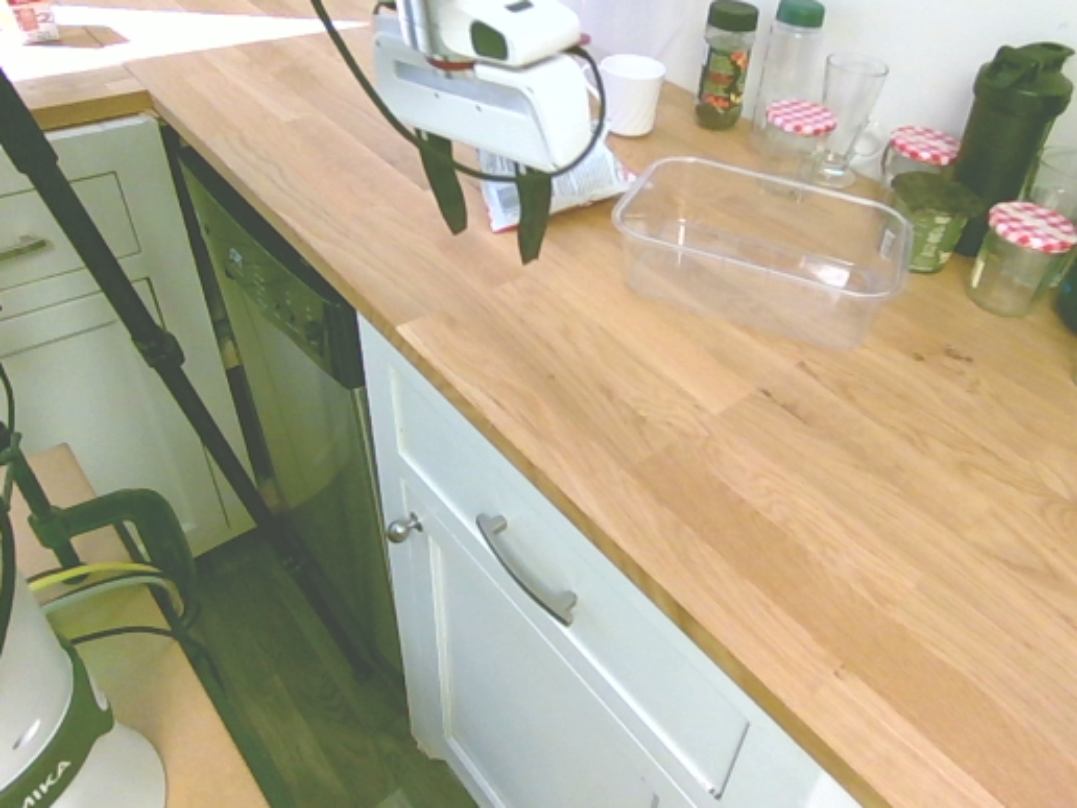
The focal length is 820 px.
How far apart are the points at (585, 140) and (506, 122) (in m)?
0.059
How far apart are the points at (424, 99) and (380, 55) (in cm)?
5.1
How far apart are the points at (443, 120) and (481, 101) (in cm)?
5.1
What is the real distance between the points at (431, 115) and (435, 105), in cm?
1.2
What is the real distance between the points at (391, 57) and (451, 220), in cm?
14.0
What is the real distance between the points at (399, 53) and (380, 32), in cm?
2.3
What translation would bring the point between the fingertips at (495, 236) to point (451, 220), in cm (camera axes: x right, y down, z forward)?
-3.9, -1.5, 0.7
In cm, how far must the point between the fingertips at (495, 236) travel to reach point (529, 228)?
6.1
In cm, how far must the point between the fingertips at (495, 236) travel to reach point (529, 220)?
6.7
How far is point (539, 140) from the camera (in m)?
0.578
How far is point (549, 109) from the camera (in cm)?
55.4
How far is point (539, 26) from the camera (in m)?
0.539
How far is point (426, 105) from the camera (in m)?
0.635
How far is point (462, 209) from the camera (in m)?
0.710
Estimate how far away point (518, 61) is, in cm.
53.5
